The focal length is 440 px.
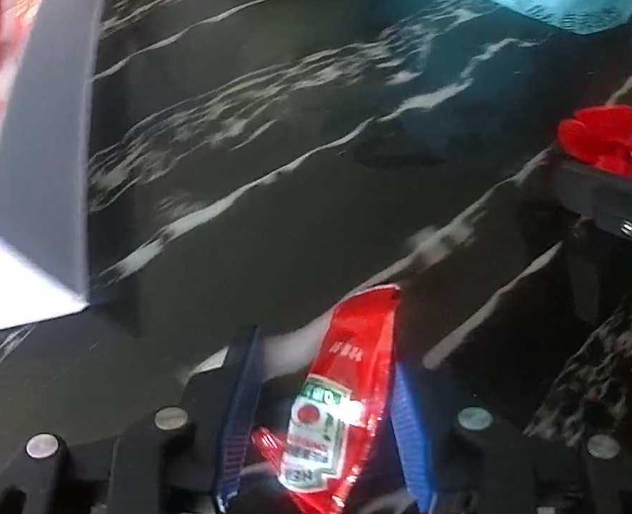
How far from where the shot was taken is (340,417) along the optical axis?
0.348 ft

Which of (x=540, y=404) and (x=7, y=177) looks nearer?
(x=7, y=177)

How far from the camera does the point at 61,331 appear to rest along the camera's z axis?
0.133 meters

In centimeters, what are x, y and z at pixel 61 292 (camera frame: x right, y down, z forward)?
(-8.3, 1.3, 12.6)

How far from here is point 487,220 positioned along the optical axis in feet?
0.486

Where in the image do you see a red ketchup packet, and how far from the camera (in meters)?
[332,422], 0.106 meters

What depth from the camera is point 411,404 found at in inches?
3.40

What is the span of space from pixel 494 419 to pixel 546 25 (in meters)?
0.217

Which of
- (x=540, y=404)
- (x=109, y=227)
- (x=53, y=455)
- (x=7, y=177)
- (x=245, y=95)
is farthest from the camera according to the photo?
(x=245, y=95)

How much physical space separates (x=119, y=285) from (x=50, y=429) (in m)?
0.057

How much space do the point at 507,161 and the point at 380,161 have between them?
0.052 metres

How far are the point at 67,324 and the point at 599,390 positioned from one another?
18.5 cm

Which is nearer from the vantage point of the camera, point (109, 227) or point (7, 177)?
point (7, 177)

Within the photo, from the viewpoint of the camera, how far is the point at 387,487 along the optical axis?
11.5 cm

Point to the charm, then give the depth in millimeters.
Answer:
(598,137), 134 millimeters

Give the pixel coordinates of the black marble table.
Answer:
[303, 102]

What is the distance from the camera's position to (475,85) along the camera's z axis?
6.82 inches

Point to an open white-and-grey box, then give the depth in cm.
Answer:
[47,102], 12.4 cm

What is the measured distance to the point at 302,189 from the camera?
0.503 feet

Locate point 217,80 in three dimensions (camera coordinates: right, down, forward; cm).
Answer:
(-4.3, -7.5, 17.4)

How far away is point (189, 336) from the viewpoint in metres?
0.133
